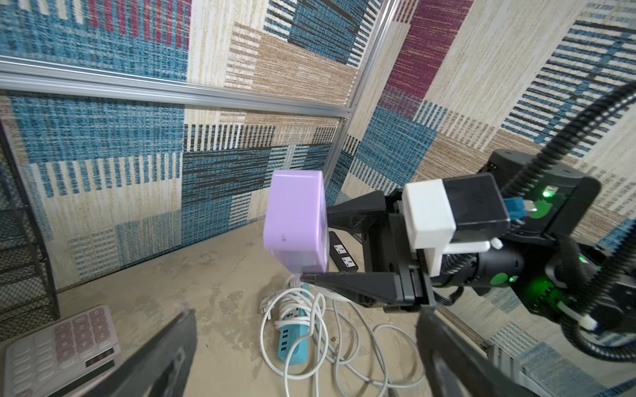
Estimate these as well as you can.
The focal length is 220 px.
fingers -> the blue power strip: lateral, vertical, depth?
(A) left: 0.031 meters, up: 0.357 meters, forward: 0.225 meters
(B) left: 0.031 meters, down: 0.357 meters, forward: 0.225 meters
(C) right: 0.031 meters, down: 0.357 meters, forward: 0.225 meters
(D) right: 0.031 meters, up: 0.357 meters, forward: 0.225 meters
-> (B) left: 0.031 meters, down: 0.357 meters, forward: 0.225 meters
